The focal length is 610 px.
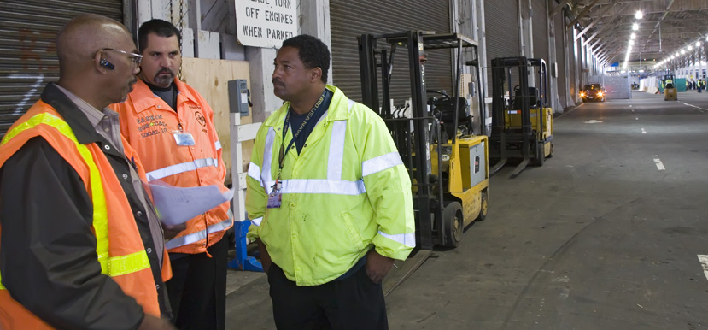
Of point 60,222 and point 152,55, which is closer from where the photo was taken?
point 60,222

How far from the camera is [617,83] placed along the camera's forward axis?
62438 mm

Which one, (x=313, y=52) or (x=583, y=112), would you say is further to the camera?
(x=583, y=112)

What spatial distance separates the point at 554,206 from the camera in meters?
8.99

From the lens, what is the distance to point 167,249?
281 cm

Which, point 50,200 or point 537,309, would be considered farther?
point 537,309

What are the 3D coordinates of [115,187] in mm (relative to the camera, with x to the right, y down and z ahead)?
(-660, 63, 1683)

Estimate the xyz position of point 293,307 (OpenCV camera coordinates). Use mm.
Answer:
(-269, 631, 2697)

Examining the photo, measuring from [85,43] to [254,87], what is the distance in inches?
221

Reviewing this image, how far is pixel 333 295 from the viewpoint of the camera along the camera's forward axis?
2.63m

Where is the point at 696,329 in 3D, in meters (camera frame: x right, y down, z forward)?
(2.40, 1.15, 4.27)

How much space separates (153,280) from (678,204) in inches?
342

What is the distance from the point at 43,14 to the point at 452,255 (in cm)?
452

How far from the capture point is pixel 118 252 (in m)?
1.68

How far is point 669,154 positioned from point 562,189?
224 inches

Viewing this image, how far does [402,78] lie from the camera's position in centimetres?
1195

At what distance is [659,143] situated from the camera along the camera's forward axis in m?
17.0

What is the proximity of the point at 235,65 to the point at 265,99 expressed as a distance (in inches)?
23.8

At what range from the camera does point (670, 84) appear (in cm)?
4828

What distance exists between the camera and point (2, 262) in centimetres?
149

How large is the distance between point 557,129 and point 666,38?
58.7m

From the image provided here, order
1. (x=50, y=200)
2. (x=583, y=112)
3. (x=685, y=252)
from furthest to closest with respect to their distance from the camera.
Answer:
(x=583, y=112)
(x=685, y=252)
(x=50, y=200)

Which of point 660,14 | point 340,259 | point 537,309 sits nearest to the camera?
point 340,259
